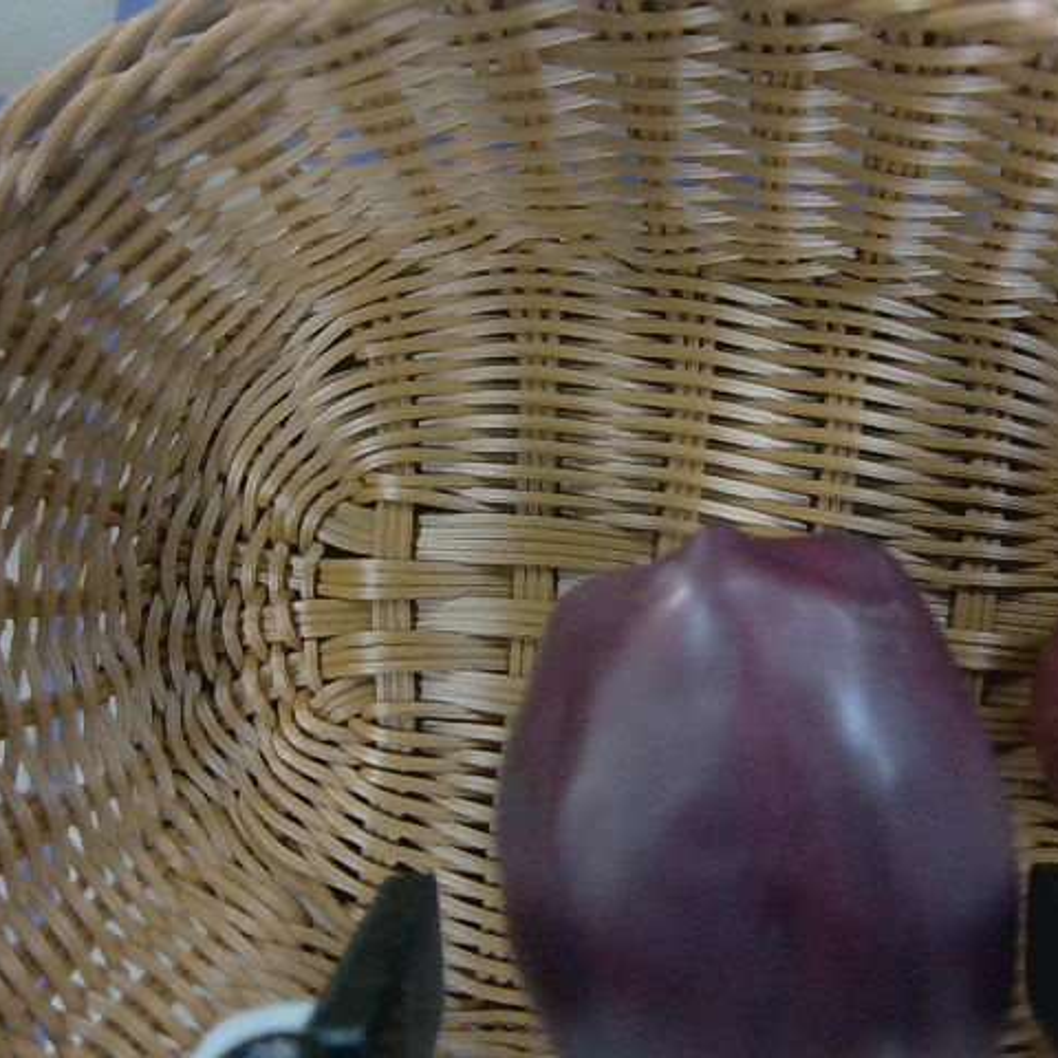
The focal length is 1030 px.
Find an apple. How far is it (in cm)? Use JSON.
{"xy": [752, 816], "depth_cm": 13.8}
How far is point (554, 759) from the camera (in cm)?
15.0
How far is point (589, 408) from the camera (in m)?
0.225
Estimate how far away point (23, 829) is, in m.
0.193
